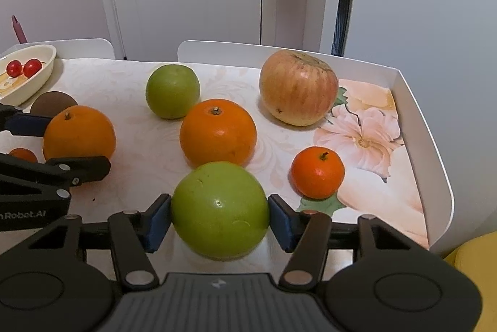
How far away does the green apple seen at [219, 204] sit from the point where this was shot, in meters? 0.116 meters
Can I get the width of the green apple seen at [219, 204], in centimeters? 4.8 centimeters
